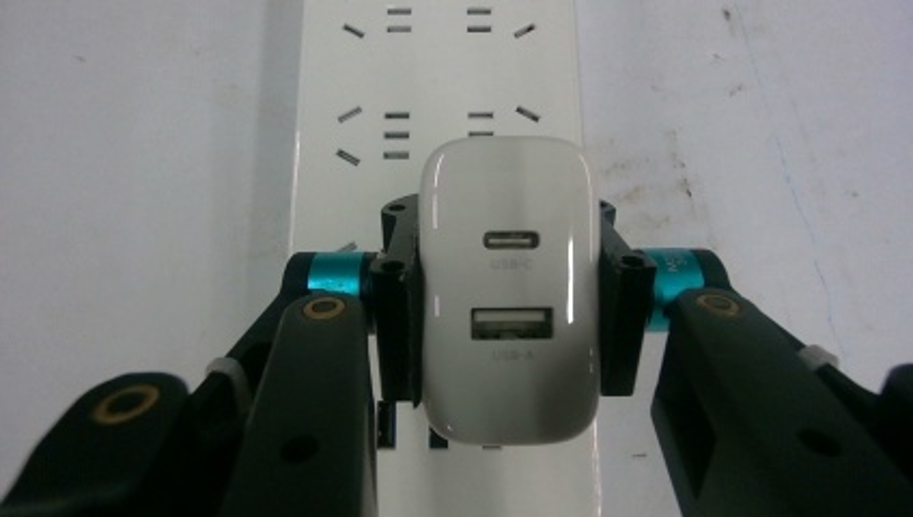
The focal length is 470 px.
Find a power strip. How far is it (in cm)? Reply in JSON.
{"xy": [429, 72], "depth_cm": 14.3}
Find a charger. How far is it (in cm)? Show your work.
Location: (509, 220)
Opposite edges: (508, 138), (511, 442)
Size in pixels = sqrt((511 - 508)^2 + (442 - 138)^2) = 304 px
Physical size: about 5.9 cm
Distance from the camera = focal length * physical size / size in pixels = 470 * 5.9 / 304 = 9.1 cm
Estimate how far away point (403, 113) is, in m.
0.141
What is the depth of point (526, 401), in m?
0.089
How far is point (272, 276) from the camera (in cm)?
16.0
